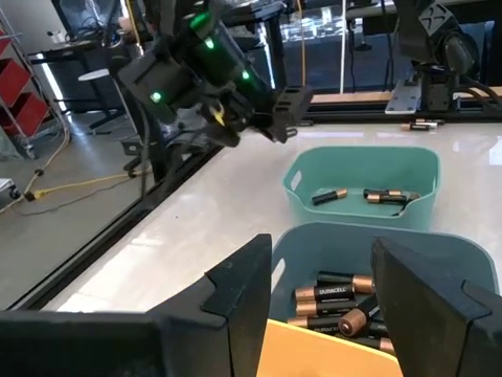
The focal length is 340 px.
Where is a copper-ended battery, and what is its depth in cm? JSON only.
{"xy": [307, 308], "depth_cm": 27.5}
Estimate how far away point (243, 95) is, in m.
0.420
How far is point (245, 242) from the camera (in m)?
0.387
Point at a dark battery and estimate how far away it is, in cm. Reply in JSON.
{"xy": [334, 292], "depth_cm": 27.9}
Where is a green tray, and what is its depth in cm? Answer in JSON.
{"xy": [332, 168], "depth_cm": 42.1}
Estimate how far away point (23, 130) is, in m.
3.471
